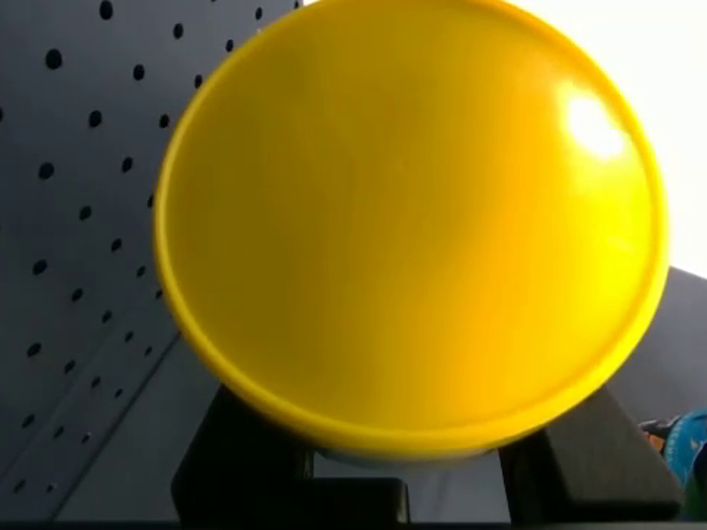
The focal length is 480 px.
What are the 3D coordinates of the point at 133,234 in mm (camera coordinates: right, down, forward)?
(-108, -15, 237)

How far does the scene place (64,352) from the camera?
0.733ft

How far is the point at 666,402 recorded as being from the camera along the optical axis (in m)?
0.25

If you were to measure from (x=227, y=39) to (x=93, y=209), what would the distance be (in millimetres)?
108

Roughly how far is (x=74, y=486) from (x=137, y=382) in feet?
0.20

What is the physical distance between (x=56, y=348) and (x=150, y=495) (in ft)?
0.30

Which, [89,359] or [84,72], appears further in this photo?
[89,359]

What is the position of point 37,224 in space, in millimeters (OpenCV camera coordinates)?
(-122, -16, 187)

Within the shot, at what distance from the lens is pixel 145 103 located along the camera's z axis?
0.21 m

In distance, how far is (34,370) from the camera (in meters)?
0.21

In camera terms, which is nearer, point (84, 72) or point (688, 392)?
point (84, 72)

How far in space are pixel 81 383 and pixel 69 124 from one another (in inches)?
5.15

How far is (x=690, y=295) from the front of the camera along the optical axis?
0.28 m

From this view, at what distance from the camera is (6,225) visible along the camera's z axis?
176mm

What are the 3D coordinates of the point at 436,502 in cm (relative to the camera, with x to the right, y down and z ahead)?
(4.1, 11.9, 23.9)

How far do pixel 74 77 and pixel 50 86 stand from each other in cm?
1.0

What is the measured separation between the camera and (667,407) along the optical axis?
0.825ft

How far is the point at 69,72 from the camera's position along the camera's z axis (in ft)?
0.58

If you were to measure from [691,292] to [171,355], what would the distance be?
307mm

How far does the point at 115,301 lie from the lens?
0.793ft
